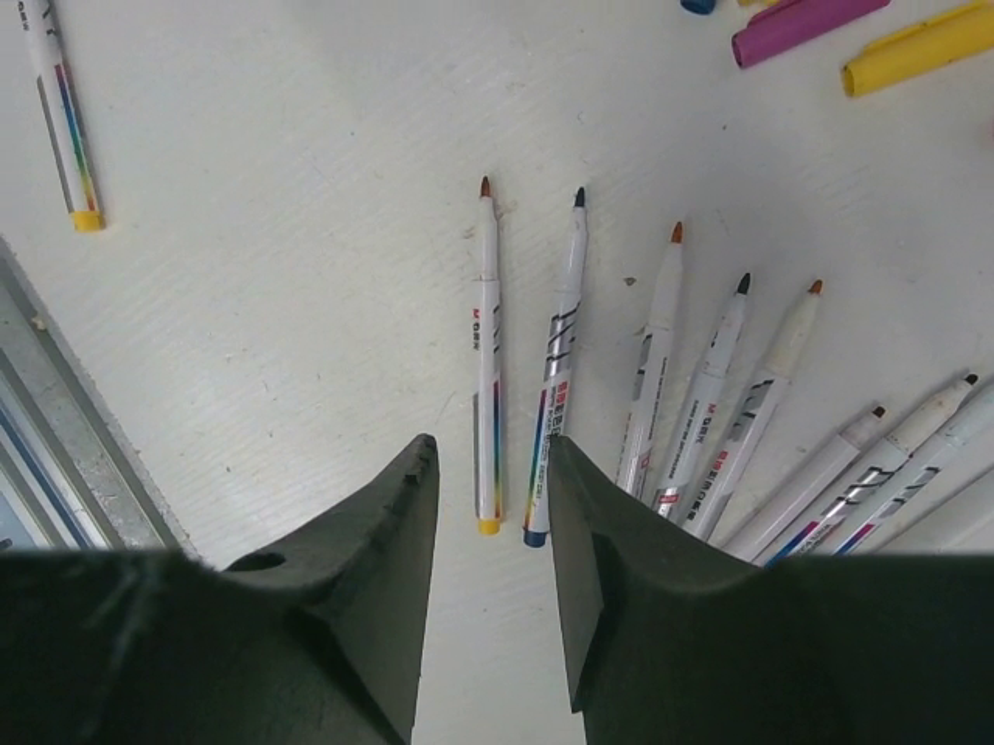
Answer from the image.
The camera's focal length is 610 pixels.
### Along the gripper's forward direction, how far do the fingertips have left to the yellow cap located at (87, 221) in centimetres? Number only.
12.4

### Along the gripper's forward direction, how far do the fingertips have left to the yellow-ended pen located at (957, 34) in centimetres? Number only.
10.3

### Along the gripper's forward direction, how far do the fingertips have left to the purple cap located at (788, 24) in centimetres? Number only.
11.3

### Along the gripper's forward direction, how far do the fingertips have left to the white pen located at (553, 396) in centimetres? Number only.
5.3

